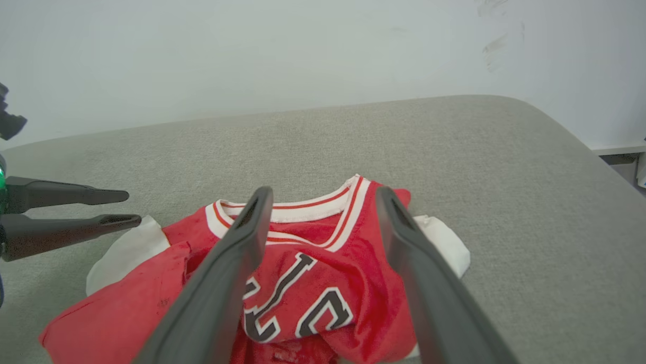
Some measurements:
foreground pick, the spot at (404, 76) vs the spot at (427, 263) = the spot at (427, 263)
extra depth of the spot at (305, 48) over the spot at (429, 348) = 0.466 meters
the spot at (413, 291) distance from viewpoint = 0.074 meters
